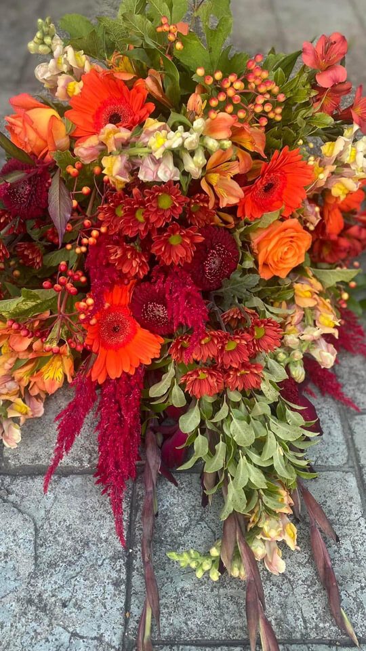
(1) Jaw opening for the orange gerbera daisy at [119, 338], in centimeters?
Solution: 10.2 cm
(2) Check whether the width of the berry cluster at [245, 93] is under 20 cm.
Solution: Yep
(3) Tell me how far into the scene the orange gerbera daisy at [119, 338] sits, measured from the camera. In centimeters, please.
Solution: 88.8 cm
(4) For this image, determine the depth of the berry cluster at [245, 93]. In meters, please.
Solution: 0.891 m
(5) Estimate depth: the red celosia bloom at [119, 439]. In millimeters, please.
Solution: 876 mm
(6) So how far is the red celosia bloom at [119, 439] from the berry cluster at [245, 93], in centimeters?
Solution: 41.9 cm
